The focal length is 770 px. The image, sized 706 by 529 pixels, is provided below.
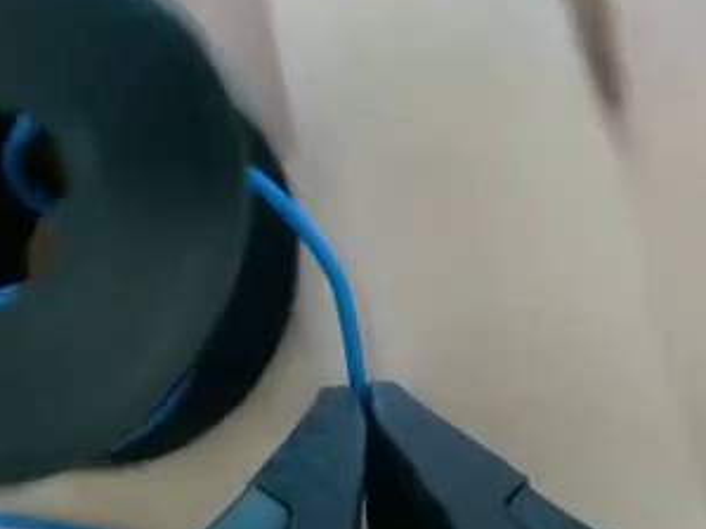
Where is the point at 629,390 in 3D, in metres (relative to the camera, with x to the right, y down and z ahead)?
(0.036, 0.017, 0.104)

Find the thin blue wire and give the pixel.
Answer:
[338, 282]

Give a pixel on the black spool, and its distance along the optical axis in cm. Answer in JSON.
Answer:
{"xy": [17, 213], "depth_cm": 10.6}

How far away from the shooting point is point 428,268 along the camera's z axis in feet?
0.357

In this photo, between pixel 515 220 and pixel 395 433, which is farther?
pixel 515 220

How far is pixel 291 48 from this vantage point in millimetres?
116

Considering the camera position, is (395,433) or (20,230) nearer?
(395,433)

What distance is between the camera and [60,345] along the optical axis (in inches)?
3.42

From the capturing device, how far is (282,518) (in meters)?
0.064

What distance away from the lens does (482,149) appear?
0.363ft

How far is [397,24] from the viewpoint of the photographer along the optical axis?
0.115m

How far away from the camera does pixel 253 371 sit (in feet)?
0.364

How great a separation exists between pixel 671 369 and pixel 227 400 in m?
0.060

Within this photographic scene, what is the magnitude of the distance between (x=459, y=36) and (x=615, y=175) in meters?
0.029

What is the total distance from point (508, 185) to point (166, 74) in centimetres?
4.9

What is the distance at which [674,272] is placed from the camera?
0.346ft

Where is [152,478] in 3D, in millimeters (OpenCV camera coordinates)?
(-30, 32, 111)

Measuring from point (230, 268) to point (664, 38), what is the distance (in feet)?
0.224
